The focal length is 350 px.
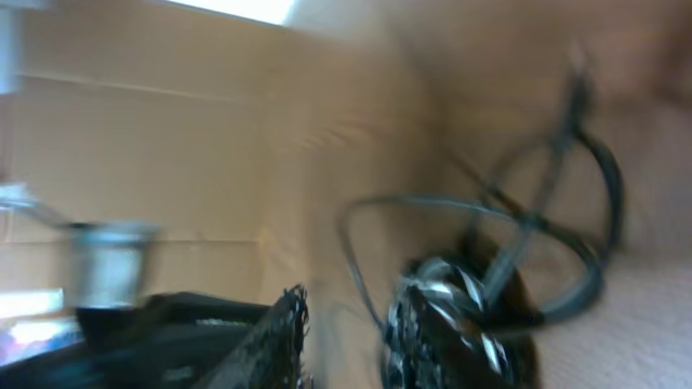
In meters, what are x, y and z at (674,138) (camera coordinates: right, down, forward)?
(0.119, -0.019, 0.125)

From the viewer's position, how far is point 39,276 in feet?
2.696

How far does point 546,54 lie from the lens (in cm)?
17.7

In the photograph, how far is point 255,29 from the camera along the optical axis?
937mm

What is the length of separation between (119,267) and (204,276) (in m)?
0.828

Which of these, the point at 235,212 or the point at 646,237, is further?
the point at 235,212

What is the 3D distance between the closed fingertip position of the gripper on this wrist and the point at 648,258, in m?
0.120

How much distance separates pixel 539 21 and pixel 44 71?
3.319 ft

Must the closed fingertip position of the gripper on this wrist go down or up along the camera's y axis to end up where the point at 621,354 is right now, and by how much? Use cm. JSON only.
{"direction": "down", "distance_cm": 2.9}

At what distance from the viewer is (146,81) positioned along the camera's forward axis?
0.867 metres

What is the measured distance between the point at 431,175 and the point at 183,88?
833 millimetres

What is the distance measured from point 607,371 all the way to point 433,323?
0.388 ft

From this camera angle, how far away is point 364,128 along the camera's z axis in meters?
0.386

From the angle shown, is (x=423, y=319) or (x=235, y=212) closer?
(x=423, y=319)

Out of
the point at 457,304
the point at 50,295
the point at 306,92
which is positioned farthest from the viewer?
the point at 50,295

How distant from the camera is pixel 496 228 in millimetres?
199

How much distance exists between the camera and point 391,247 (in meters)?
0.311

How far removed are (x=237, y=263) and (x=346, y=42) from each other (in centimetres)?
72.0

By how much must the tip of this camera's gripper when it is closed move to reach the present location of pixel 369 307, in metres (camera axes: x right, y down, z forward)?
(0.026, 0.079, 0.253)

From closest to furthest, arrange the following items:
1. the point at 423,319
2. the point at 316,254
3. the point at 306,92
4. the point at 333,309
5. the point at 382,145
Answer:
the point at 423,319, the point at 382,145, the point at 333,309, the point at 316,254, the point at 306,92

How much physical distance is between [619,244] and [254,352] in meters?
0.148

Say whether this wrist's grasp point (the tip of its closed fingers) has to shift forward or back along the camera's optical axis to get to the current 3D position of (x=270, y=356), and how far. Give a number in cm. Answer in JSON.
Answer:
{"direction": "back", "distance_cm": 3.3}

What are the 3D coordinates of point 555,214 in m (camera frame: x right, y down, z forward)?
(0.101, 0.010, 0.166)

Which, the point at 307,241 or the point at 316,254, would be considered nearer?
the point at 316,254

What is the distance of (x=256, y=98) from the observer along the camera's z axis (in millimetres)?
957

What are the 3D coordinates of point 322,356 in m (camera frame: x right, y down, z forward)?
(-0.027, 0.219, 0.469)

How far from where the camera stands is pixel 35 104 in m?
0.793
